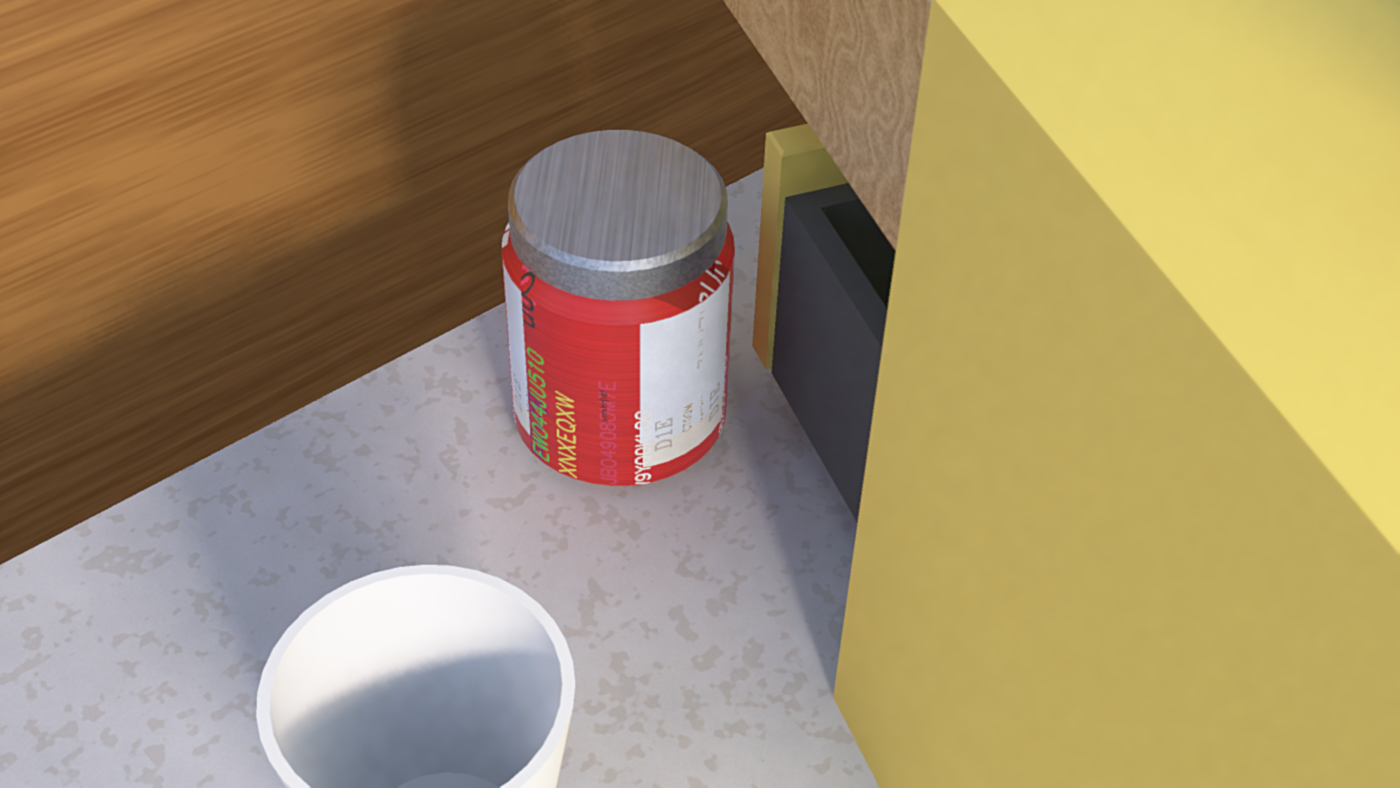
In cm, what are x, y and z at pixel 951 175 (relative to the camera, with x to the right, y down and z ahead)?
(5.0, -4.3, 34.6)

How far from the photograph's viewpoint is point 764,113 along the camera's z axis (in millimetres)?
922

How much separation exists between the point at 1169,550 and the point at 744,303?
0.331 meters

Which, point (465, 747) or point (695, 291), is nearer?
point (465, 747)

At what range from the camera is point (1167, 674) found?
0.312 metres

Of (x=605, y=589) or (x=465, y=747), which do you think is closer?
(x=465, y=747)

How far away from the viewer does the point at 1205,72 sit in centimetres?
32.0

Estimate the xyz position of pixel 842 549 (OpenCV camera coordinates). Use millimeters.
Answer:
(44, 48, 542)

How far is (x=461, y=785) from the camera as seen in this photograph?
47.6 cm

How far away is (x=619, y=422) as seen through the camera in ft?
1.736

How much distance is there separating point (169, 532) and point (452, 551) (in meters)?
0.088

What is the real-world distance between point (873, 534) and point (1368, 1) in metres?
0.173

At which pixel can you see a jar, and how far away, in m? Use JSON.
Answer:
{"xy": [618, 306], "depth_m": 0.500}

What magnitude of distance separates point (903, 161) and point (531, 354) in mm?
144

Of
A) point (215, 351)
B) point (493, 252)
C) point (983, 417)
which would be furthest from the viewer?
point (493, 252)

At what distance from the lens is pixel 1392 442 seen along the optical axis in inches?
10.06

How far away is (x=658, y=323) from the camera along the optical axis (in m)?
0.503

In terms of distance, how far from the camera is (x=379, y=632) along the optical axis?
44.1cm
